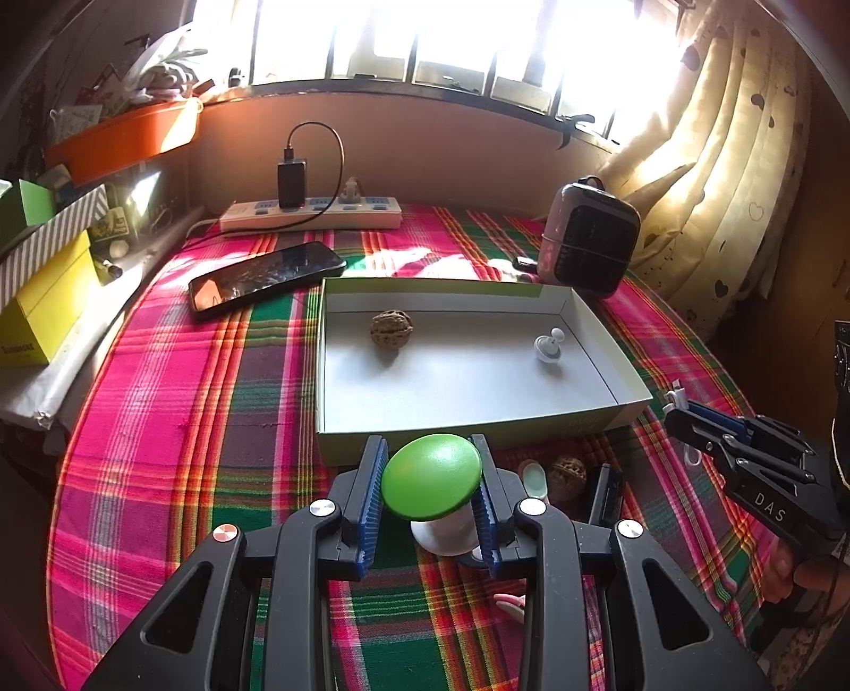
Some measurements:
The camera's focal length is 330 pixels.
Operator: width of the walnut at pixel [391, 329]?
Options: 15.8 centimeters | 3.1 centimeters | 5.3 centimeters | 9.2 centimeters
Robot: 3.1 centimeters
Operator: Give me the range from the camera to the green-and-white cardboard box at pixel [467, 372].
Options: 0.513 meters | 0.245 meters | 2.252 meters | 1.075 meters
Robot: 0.245 meters
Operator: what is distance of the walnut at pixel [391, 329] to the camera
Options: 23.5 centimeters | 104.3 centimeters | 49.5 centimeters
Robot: 23.5 centimeters
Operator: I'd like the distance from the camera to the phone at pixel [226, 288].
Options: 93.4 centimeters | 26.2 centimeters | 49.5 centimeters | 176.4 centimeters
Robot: 26.2 centimeters
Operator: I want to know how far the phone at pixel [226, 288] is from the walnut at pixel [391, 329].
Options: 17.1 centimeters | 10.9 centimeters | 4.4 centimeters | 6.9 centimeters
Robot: 17.1 centimeters
